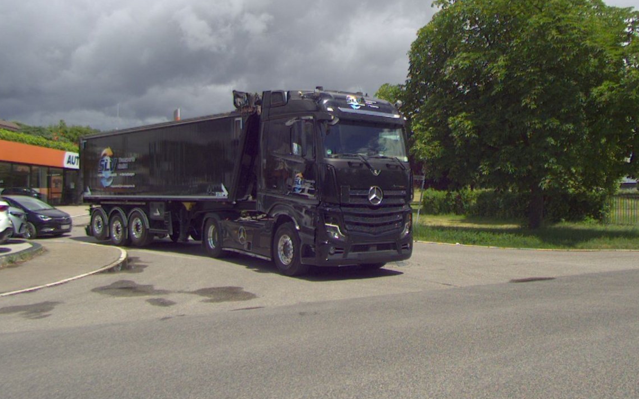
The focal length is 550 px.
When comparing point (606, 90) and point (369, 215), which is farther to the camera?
point (606, 90)

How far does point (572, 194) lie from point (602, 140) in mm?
15050

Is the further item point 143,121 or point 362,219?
point 143,121

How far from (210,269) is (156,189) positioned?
548 cm

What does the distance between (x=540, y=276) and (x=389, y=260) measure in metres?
3.41

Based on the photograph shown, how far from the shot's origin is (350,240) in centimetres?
1101

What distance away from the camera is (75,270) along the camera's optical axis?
11.1m

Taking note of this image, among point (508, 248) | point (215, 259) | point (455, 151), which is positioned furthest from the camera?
point (455, 151)

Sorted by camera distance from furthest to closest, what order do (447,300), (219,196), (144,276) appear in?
(219,196) > (144,276) > (447,300)

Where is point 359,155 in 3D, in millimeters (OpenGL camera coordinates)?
(777, 822, -10828)

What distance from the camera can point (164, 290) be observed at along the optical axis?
902 centimetres

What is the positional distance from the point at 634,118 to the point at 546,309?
42.6 ft

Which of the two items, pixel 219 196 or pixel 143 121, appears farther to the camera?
pixel 143 121

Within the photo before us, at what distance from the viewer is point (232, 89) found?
13.3 meters

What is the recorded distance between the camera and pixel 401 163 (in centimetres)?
1154

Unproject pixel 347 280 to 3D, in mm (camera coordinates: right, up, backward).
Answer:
(495, -1426, -10156)

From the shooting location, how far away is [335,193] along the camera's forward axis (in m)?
10.5

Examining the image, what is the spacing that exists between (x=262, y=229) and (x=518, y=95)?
1134 cm

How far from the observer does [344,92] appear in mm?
11078

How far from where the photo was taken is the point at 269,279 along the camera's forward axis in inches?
399

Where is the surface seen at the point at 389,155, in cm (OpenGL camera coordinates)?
(143, 87, -1130)

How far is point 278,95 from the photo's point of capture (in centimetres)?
1151

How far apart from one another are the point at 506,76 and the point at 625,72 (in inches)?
135
